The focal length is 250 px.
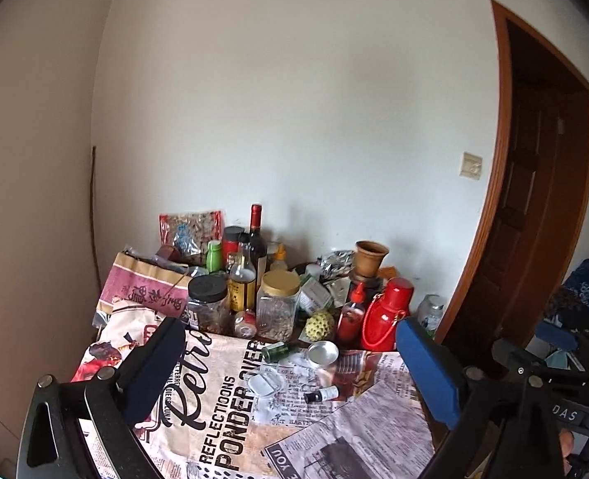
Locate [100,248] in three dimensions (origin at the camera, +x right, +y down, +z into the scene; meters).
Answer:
(-0.831, 0.030, 0.861)

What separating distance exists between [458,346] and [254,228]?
1.848 metres

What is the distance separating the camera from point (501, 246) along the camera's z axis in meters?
1.288

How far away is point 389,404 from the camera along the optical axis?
42.0 cm

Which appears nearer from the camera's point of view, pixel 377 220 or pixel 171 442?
pixel 171 442

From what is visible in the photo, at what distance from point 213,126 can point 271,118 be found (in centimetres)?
17.9

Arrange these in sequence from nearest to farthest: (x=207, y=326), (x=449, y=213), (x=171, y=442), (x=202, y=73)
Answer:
(x=171, y=442)
(x=207, y=326)
(x=202, y=73)
(x=449, y=213)

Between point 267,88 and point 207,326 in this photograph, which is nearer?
point 207,326

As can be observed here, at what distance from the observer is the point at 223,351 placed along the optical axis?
522 millimetres

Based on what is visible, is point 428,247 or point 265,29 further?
point 428,247

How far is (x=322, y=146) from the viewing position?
0.710 meters

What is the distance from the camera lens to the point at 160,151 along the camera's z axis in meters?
0.723

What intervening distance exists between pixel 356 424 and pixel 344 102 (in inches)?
31.40

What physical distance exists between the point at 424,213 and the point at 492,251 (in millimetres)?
1125

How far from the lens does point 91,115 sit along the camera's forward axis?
660 mm

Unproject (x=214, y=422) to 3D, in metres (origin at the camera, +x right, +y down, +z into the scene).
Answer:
(-0.144, 0.327, 0.353)

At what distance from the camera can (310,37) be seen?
57.9 cm

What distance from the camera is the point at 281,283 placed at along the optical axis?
0.557 m

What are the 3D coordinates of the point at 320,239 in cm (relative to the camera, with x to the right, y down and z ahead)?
(8.4, -0.2, 81.6)

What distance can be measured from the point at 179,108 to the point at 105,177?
408mm

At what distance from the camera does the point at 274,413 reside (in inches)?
15.46

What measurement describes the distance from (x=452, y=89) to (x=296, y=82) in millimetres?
509

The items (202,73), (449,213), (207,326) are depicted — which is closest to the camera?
(207,326)
